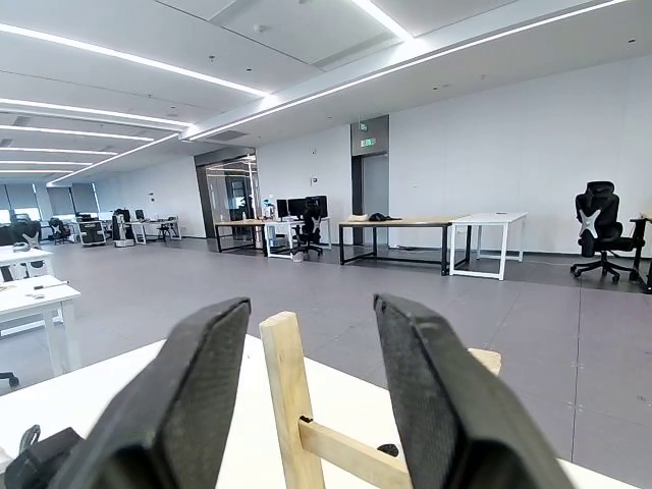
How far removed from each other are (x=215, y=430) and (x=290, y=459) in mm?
211

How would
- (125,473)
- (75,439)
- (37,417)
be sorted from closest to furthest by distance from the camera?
(125,473)
(75,439)
(37,417)

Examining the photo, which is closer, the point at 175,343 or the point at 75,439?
the point at 175,343

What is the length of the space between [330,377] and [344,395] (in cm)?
5.8

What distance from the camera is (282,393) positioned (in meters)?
0.25

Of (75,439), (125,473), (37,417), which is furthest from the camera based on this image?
(37,417)

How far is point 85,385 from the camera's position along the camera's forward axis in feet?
2.04

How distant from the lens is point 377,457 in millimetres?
217

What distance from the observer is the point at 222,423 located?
7.7cm

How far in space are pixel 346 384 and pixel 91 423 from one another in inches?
16.97

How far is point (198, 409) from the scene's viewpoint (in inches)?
2.58

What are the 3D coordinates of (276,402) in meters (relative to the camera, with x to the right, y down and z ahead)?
(-0.035, 0.106, 0.252)

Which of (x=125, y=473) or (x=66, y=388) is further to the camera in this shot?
(x=66, y=388)

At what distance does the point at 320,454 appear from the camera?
244mm

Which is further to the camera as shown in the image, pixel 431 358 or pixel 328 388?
pixel 328 388

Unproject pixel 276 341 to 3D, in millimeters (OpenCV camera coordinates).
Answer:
(-35, 56, 246)

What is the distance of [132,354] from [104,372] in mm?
77

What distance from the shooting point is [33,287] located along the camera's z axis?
129.0cm

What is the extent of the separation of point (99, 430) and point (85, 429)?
0.60 meters

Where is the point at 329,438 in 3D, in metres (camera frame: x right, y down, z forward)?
(0.007, 0.128, 0.237)

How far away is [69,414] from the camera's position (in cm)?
53.6

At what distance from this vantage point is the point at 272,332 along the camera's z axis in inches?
9.61

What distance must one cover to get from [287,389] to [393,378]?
0.611 ft
